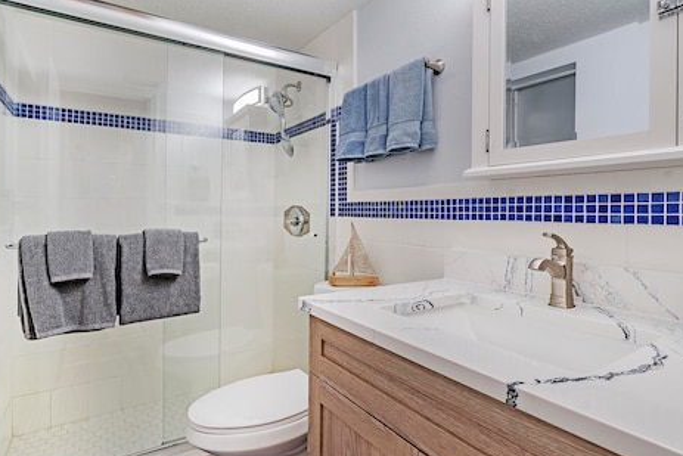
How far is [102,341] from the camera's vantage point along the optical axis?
2.03 m

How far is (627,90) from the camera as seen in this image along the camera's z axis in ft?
2.99

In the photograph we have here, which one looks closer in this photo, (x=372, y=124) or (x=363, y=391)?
(x=363, y=391)

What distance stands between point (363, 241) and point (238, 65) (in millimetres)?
1082

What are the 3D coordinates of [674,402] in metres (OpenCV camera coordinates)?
(0.44, 0.23, 0.50)

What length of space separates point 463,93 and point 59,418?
2.32 meters

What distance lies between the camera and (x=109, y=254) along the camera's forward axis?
1.70 m

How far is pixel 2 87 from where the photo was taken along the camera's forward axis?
1604 mm

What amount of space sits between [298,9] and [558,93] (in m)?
1.46

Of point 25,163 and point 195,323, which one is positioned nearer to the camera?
point 25,163

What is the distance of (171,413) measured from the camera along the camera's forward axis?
6.38 feet

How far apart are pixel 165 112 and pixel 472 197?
1.54 m

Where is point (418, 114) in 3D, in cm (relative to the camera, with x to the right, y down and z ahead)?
(30, -44, 150)

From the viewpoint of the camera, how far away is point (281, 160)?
88.9 inches

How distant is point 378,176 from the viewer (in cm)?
184

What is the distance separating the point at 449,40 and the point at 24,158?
69.6 inches

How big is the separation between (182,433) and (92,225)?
1017 millimetres

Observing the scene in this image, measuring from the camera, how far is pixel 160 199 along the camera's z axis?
1917 mm

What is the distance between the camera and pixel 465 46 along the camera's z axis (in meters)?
1.41

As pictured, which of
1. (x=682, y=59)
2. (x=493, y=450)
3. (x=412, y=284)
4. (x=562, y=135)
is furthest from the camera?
(x=412, y=284)

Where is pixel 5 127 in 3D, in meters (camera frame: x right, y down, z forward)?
(-1.29, -0.39, 1.60)

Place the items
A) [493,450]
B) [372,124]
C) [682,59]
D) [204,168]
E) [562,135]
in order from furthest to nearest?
1. [204,168]
2. [372,124]
3. [562,135]
4. [682,59]
5. [493,450]

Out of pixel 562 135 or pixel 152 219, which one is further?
pixel 152 219
